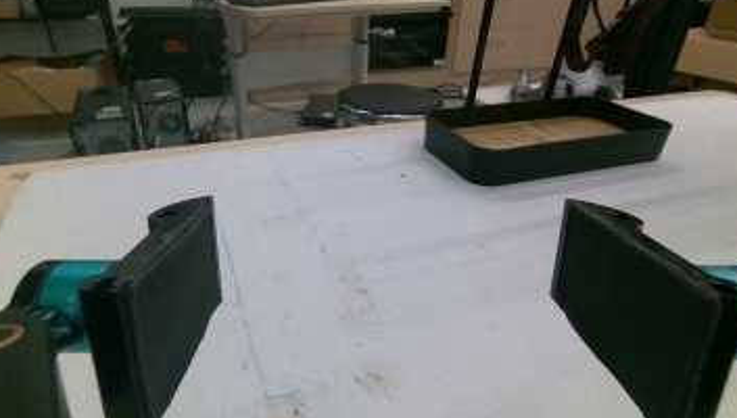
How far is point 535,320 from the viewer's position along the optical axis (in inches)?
8.92

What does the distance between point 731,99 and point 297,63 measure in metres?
1.77

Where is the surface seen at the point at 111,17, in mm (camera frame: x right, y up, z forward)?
(-1403, 1045, 2353)

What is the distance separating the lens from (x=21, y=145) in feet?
6.46

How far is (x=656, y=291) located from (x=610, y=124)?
17.39 inches

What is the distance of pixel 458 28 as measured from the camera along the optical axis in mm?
2680

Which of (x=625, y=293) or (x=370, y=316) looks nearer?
(x=625, y=293)

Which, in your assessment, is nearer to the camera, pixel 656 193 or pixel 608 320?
pixel 608 320

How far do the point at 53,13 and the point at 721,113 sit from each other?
9.633 feet

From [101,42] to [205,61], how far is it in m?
0.71

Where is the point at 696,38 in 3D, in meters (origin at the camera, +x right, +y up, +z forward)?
(1.120, 0.584, 1.599)

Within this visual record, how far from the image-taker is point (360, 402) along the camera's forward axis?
17.9 centimetres

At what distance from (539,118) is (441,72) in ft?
8.04

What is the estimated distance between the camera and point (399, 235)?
0.29 meters

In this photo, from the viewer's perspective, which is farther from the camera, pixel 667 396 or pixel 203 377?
pixel 203 377

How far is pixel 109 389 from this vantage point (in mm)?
67

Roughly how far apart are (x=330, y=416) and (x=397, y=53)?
2.72 m

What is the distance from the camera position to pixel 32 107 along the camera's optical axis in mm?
2039

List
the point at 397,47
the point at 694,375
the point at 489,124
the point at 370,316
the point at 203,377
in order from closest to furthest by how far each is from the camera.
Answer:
the point at 694,375
the point at 203,377
the point at 370,316
the point at 489,124
the point at 397,47

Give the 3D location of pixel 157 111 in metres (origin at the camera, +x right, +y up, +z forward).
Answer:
(-0.732, 0.338, 1.517)

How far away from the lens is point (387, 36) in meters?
2.54

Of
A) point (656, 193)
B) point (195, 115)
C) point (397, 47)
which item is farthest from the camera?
point (397, 47)

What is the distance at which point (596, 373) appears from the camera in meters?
0.20
